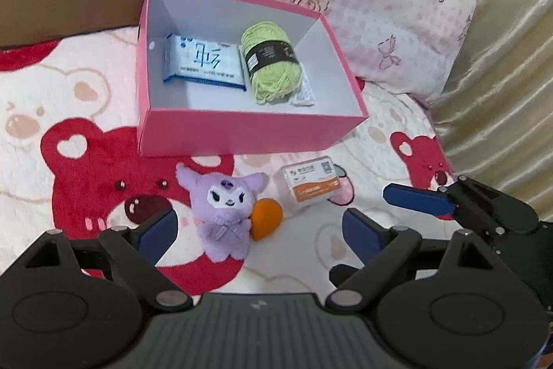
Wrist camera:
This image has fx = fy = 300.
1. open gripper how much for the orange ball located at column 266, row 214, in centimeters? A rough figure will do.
4
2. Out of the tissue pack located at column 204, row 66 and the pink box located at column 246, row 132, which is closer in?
pink box
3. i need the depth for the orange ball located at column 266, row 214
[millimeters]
385
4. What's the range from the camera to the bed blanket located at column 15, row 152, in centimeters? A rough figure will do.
29
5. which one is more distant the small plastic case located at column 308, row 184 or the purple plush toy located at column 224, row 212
small plastic case
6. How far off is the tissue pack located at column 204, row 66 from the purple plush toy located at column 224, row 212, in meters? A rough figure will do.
0.23
